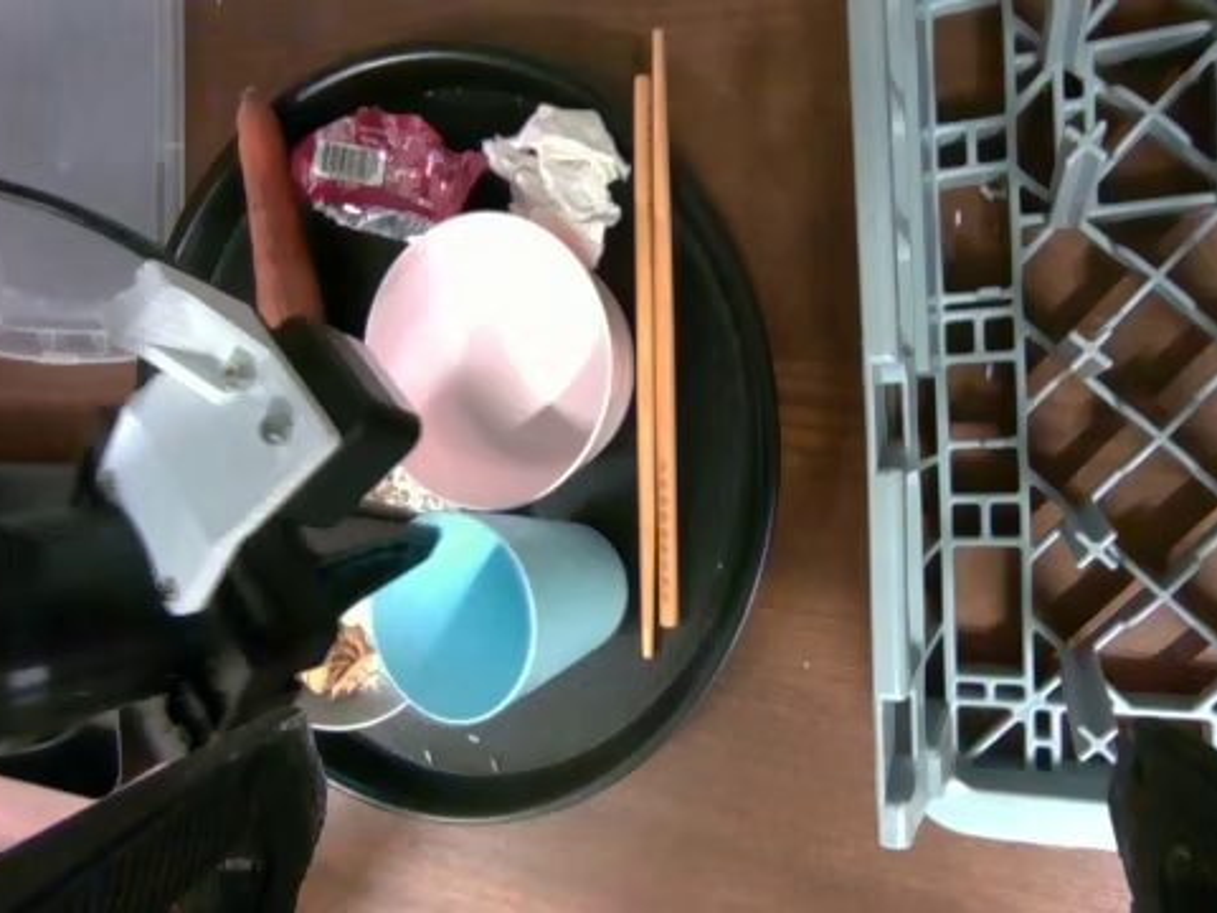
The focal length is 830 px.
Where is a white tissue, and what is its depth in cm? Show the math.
Pixel: (556, 163)
Edges: (530, 120), (602, 245)
Span in the image = √((602 − 530)² + (245 − 120)²) = 144 px
Physical span ≈ 5.9 cm
Depth = focal length × physical span ÷ span in the image = 830 × 5.9 ÷ 144 = 34.0 cm
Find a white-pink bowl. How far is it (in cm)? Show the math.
Pixel: (495, 338)
Edges: (460, 215), (545, 492)
Span in the image = √((545 − 460)² + (492 − 215)²) = 290 px
Physical span ≈ 12.2 cm
Depth = focal length × physical span ÷ span in the image = 830 × 12.2 ÷ 290 = 34.9 cm
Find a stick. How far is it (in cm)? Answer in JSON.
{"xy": [657, 39], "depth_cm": 33.3}
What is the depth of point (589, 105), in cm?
35.4
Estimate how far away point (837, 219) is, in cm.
34.0
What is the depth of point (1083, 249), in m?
0.295
